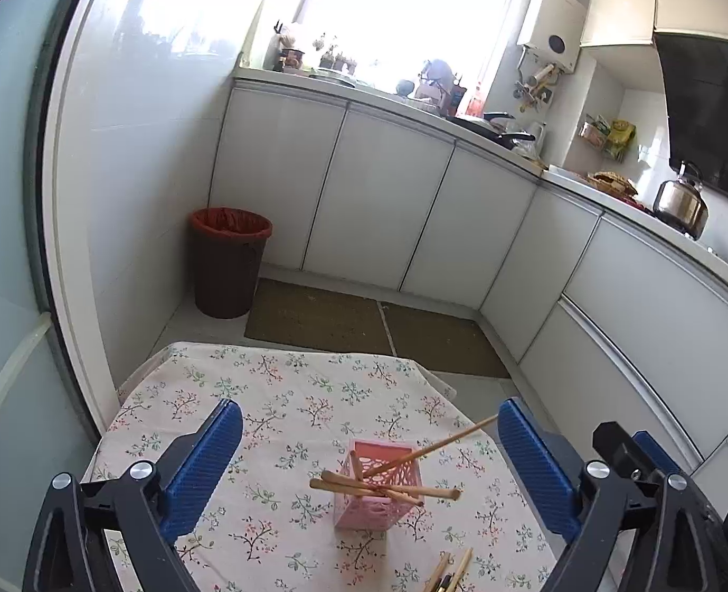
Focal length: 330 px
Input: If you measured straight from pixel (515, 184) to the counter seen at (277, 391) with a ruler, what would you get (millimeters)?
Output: Roughly 1155 mm.
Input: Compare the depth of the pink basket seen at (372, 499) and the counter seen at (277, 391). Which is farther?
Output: The counter.
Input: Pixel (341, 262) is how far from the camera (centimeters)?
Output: Roughly 125.1 cm.
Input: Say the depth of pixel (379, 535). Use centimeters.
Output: Roughly 31.6 cm.
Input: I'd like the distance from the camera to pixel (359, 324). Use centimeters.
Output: Roughly 119.9 cm.
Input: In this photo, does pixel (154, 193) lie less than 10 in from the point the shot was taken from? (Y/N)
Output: N.
